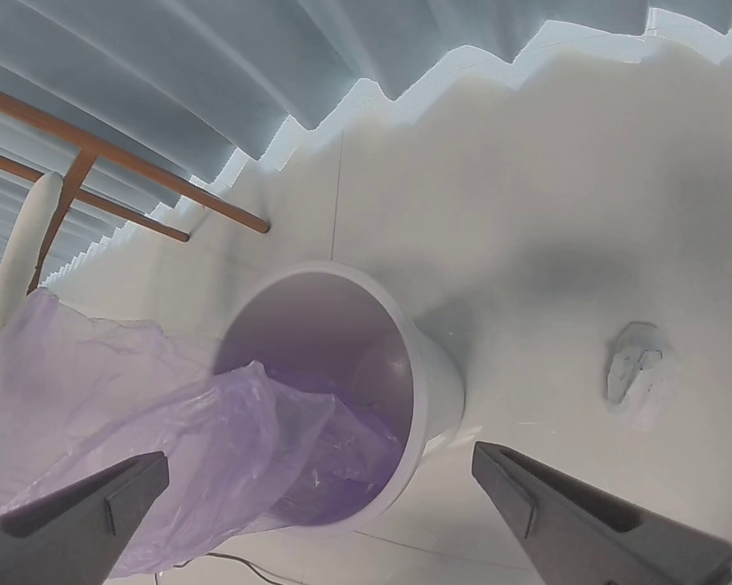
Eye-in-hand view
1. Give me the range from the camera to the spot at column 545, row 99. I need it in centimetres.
46.3 centimetres
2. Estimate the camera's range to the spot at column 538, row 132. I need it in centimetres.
45.7 centimetres
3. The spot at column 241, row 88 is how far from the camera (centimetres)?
60.4 centimetres
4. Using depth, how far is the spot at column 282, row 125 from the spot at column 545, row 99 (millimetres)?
566 millimetres
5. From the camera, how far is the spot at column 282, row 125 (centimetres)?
73.0 centimetres
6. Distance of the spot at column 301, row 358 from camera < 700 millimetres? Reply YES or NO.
YES
